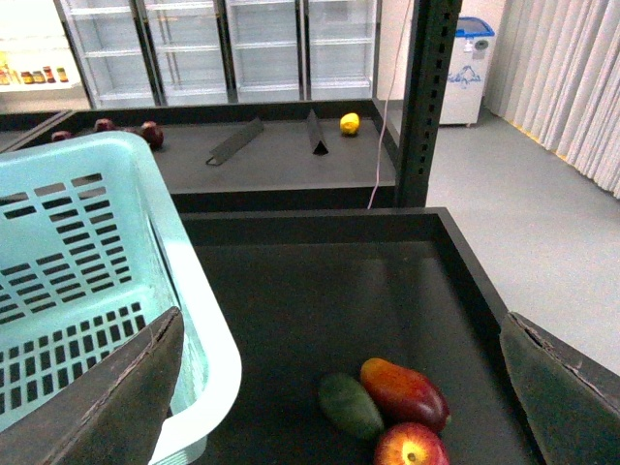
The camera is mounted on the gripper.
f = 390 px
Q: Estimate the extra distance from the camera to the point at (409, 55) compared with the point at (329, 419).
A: 0.192 m
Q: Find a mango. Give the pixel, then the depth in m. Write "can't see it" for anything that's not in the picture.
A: (406, 392), 0.483 m
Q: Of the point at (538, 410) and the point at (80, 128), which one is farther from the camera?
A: the point at (80, 128)
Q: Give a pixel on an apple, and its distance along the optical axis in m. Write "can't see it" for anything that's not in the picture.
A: (409, 447), 0.408 m
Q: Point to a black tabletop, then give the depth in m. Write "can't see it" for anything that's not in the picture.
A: (339, 292), 0.726 m
